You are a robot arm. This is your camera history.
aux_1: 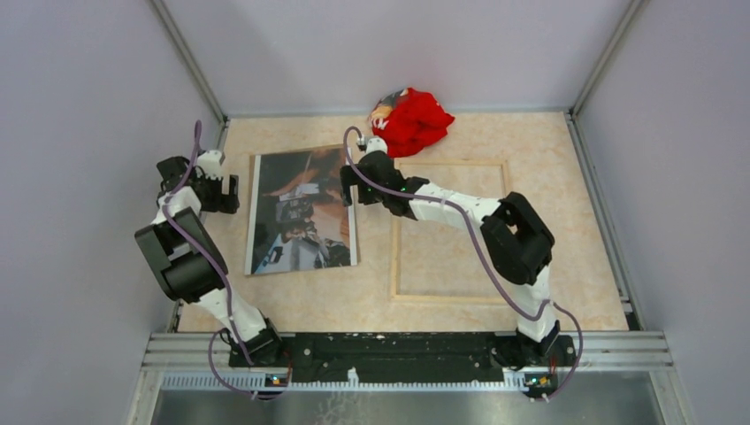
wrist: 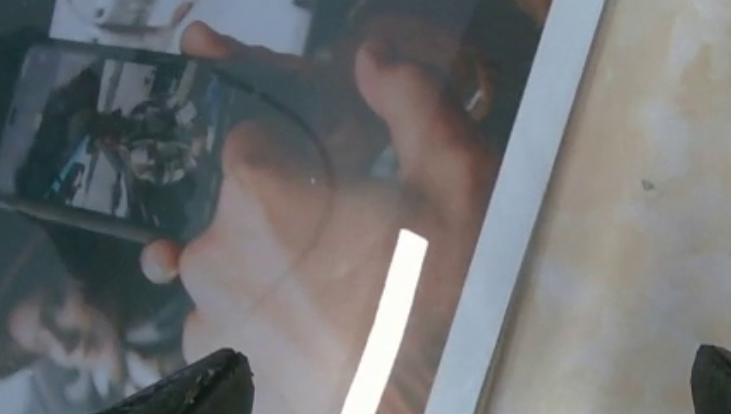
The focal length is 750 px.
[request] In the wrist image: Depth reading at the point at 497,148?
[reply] I'd estimate 23.9 centimeters.
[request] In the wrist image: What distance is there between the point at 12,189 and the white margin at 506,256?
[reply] Somewhere around 20.8 centimeters.
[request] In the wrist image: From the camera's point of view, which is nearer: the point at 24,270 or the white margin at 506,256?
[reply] The white margin at 506,256, by the look of it.
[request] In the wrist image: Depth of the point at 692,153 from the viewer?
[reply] Roughly 21.5 centimeters from the viewpoint.
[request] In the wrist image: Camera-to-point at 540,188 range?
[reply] That's 23.2 centimeters.
